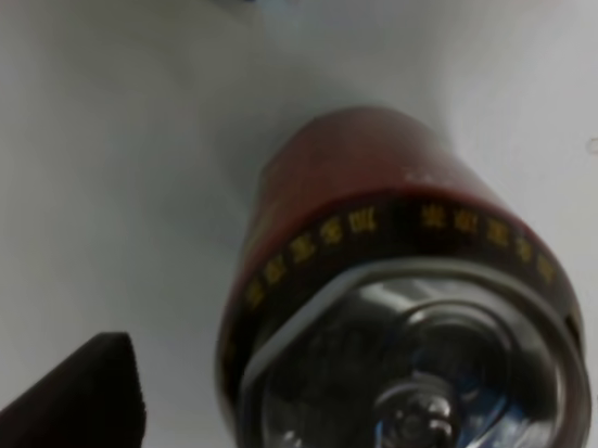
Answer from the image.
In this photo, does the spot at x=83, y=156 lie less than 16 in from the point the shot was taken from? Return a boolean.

True

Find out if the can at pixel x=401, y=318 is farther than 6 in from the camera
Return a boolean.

False

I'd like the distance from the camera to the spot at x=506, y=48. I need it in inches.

~7.4 in.

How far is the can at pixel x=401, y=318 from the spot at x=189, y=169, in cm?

~11.9 cm.

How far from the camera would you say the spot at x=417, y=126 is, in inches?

~7.4 in.

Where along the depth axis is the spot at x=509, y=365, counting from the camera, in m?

~0.098 m.

